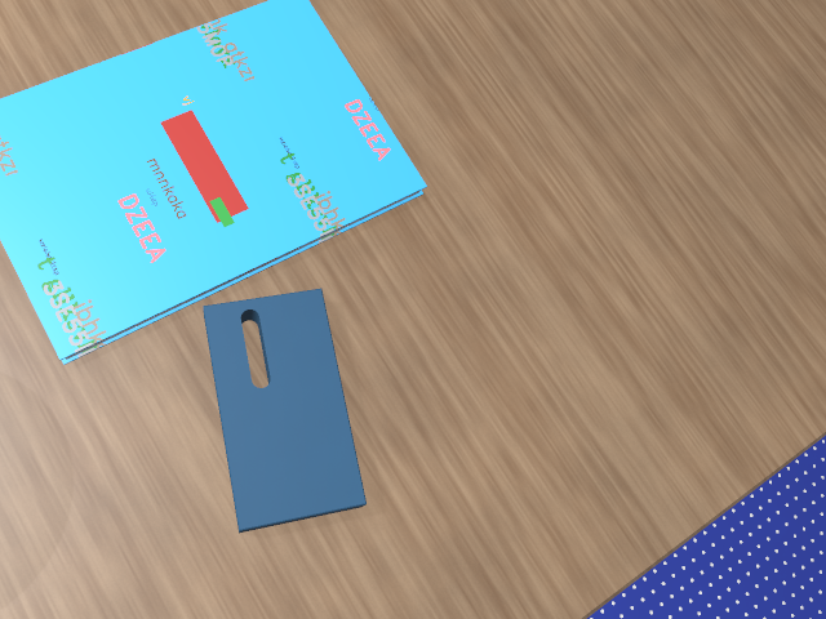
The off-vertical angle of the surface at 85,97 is 90 degrees.
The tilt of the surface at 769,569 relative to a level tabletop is 0 degrees.
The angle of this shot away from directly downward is 22 degrees.
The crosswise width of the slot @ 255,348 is 0.8 centimetres.
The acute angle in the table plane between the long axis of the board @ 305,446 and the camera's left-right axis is 77 degrees.
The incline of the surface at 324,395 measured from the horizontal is 0 degrees.
